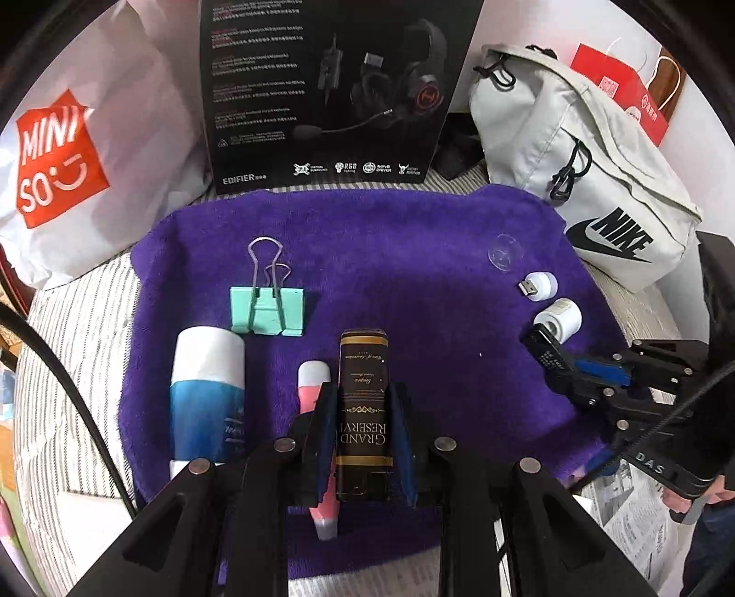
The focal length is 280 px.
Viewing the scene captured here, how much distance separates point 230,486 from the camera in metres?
0.065

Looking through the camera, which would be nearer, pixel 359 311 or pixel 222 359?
pixel 222 359

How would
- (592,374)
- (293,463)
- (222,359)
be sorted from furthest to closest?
(592,374)
(222,359)
(293,463)

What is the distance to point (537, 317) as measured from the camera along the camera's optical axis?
0.174 meters

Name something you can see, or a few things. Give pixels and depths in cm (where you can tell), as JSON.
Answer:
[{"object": "blue-and-white bottle", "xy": [206, 394], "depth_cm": 10.0}, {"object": "pink tube", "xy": [315, 391]}, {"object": "towel", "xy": [391, 256], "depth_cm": 19.6}, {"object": "green clip", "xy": [268, 310], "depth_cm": 14.6}, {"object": "dark box", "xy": [362, 404], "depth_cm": 11.4}, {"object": "black headset box", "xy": [331, 92], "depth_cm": 16.3}]

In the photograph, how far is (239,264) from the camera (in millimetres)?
170

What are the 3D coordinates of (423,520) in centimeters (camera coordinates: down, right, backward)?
(9.8, 3.0, -10.9)

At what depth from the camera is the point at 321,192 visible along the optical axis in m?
0.175

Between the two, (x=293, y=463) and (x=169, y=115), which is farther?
(x=169, y=115)

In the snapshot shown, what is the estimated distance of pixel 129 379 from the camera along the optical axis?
9.7 centimetres

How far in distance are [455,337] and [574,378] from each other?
87 millimetres

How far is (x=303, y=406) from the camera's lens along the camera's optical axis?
12.5cm

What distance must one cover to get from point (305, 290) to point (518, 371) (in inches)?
5.80

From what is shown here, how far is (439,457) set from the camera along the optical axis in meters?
0.072

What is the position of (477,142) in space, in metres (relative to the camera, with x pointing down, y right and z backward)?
(-0.220, 0.143, -0.279)

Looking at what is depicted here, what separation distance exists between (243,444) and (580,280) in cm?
27.6

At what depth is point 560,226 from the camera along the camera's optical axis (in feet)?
0.681

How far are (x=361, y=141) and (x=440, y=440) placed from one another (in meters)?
0.233
